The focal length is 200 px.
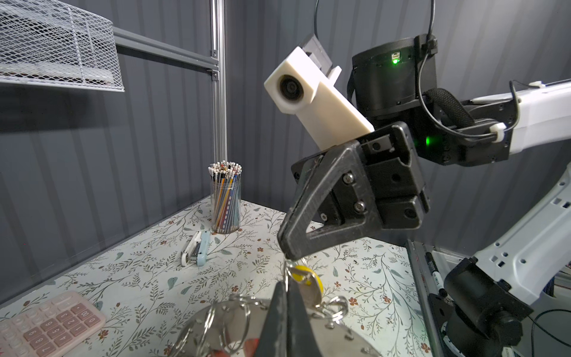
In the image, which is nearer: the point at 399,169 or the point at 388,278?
the point at 399,169

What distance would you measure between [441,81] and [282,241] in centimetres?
61.2

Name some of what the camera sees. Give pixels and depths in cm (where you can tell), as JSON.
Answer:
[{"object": "stapler", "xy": [196, 250], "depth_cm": 48.2}, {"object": "yellow key", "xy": [304, 271]}]

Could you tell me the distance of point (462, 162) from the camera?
205 millimetres

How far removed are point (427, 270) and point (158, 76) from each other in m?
0.869

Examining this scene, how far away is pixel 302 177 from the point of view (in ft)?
0.535

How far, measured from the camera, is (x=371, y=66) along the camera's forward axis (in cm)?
19.8

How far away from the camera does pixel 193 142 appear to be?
27.64 inches

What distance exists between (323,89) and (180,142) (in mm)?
631

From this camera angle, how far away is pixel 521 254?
284 millimetres

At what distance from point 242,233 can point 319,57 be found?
0.528 m

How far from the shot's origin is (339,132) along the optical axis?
169 mm

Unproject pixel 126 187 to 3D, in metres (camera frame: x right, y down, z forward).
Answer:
(-0.422, 0.021, 0.530)

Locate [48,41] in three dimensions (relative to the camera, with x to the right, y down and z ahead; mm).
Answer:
(-350, -189, 295)

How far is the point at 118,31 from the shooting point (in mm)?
436

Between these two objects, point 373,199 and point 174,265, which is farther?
point 174,265

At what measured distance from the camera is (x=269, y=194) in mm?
800

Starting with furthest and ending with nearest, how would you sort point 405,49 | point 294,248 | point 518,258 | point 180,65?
point 180,65, point 518,258, point 405,49, point 294,248
